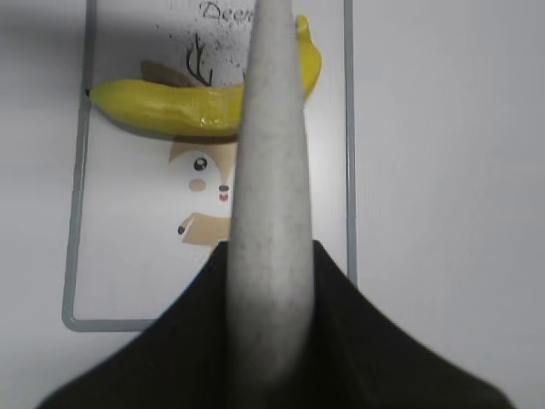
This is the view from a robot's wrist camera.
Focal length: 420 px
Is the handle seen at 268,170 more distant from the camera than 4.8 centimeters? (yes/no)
Yes.

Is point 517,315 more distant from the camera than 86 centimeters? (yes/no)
No.

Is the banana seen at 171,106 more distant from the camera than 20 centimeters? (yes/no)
Yes.

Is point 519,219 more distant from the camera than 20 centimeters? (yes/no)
Yes.

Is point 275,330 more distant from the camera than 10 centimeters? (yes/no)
No.

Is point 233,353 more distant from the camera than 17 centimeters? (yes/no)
No.

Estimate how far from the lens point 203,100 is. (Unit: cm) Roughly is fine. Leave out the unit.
32

